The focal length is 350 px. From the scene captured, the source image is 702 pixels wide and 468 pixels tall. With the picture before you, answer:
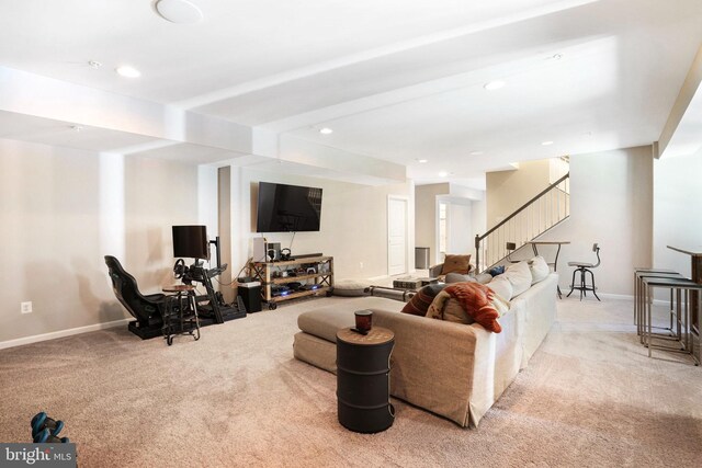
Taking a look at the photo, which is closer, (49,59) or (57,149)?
(49,59)

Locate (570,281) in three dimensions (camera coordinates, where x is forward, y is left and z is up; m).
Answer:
(6.51, -4.06, -0.87)

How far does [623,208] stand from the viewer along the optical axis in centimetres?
594

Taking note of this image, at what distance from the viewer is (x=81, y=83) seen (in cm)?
318

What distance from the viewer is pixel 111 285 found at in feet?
14.4

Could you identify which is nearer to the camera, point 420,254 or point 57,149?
point 57,149

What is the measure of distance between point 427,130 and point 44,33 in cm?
394

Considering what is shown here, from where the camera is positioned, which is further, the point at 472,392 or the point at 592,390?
the point at 592,390

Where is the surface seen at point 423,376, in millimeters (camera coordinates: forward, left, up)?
(2250, -465, -910)

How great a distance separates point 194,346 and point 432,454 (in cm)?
270

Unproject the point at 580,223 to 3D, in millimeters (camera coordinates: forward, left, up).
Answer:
(6320, -4119, 197)

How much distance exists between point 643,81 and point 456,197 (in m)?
7.65

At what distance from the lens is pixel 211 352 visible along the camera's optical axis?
11.4ft

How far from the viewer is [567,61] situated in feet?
9.41

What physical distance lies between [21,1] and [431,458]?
3461 mm

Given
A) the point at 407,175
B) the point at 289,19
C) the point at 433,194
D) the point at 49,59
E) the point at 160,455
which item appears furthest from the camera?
the point at 433,194

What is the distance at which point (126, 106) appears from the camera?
348 cm

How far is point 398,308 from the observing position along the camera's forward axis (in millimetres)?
3283

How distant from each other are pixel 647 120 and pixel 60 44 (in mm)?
6050

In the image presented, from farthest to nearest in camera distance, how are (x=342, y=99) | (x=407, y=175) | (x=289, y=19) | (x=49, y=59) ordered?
(x=407, y=175)
(x=342, y=99)
(x=49, y=59)
(x=289, y=19)

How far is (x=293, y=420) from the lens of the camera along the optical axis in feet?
7.23

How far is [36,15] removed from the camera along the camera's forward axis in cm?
220

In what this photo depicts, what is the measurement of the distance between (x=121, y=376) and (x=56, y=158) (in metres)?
2.68
